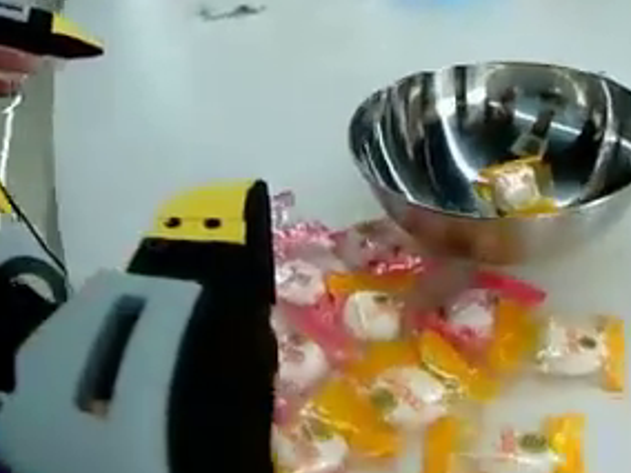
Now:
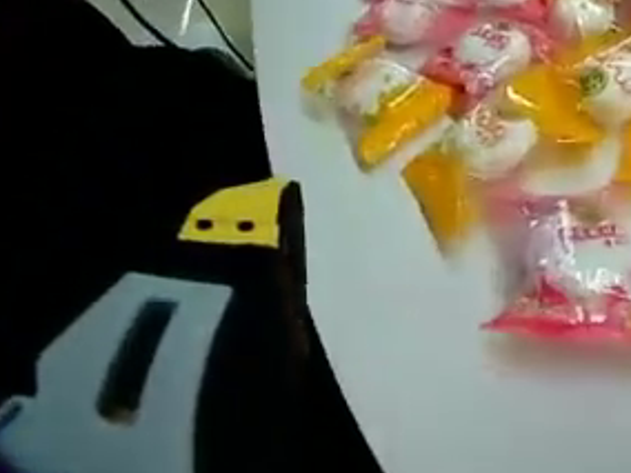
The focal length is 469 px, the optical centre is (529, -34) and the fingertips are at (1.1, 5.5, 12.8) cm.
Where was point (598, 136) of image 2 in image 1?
[401, 443]
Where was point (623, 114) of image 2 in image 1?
[420, 422]
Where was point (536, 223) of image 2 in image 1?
out of view
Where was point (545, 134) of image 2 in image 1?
[353, 447]
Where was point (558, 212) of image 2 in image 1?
out of view
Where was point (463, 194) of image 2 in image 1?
out of view
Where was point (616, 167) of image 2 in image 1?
[421, 471]
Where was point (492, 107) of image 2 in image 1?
[301, 426]
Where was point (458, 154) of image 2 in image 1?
[283, 466]
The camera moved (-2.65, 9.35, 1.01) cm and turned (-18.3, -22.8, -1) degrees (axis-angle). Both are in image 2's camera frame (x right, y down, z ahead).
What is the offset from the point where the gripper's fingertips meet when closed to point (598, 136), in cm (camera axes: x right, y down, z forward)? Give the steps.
In image 1: (401, 443)
Lens distortion: too large to triangulate
Depth ≈ 17.8 cm
Right of the camera ≈ 2.8 cm
Down from the camera ≈ 6.9 cm
From the fingertips = (right, down, depth) − fingertips = (2.8, 6.9, 17.8) − (1.1, 5.5, 12.8) = (1.7, 1.4, 5.0) cm
Between the fingers? no
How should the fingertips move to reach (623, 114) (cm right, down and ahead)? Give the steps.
In image 1: (420, 422)
Lens distortion: too large to triangulate
Depth ≈ 18.5 cm
Right of the camera ≈ 3.9 cm
Down from the camera ≈ 6.2 cm
From the fingertips = (right, down, depth) − fingertips = (3.9, 6.2, 18.5) − (1.1, 5.5, 12.8) = (2.8, 0.7, 5.7) cm
Between the fingers? no
